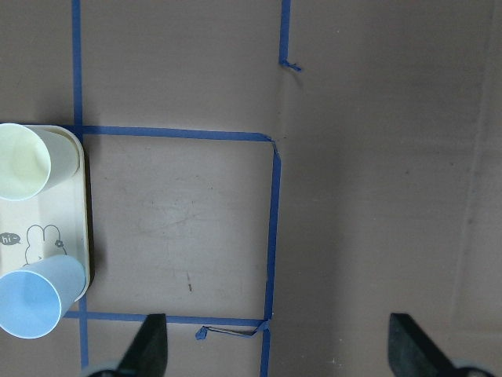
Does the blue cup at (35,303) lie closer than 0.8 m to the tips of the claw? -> yep
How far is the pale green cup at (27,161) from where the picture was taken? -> 0.442 m
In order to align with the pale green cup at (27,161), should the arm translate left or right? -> left
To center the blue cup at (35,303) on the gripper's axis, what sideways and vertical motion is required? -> 0.273 m left and 0.108 m down
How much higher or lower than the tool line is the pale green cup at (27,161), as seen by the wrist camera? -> 0.060 m up
